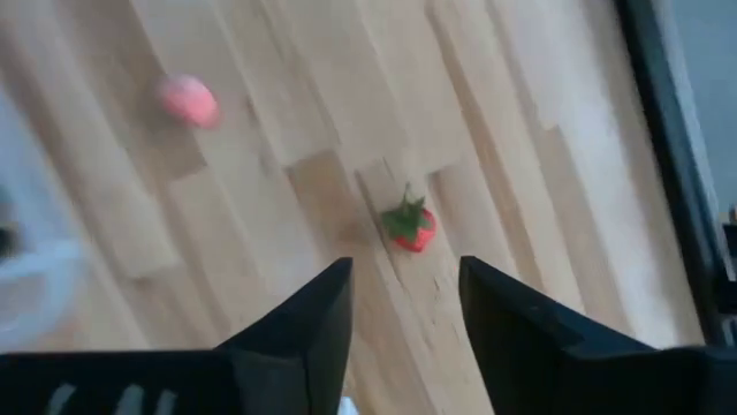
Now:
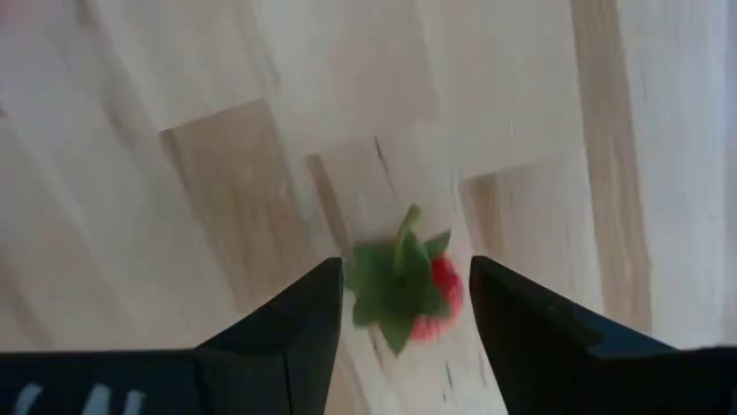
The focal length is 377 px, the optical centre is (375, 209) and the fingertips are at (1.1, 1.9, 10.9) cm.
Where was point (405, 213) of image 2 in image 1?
[402, 193]
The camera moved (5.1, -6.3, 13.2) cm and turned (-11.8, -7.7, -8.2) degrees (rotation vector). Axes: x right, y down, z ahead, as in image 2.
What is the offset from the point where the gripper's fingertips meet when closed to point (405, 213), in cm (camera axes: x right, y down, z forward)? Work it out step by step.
Match in image 1: (402, 193)
Lens distortion: small
Corrected for the turn = (402, 193) rotated by (11.8, 7.7, 8.2) degrees = (463, 120)
Parallax in y = 120 - 213 = -93 px
Pixels from centre = 120 - 209 = -89 px
Depth = (focal length * move down - pixels from centre * move ahead) / parallax = (377 * (-6.3) - (-89) * 13.2) / (-93) = (-2375.1 - (-1174.8)) / (-93) = -1200.3 / (-93) = 12.9 cm
Right of the camera = (x - centre x) * depth / focal length = (405 - 375) * 12.9 / 377 = 1.0 cm
Down from the camera = (y - centre y) * depth / focal length = (213 - 209) * 12.9 / 377 = 0.1 cm
Offset = (right, down, depth) - fingertips = (1.0, 0.1, 12.9) - (1.1, 1.9, 10.9) = (-0.1, -1.8, 2.0) cm
Would the fingertips close on that exact spot? no
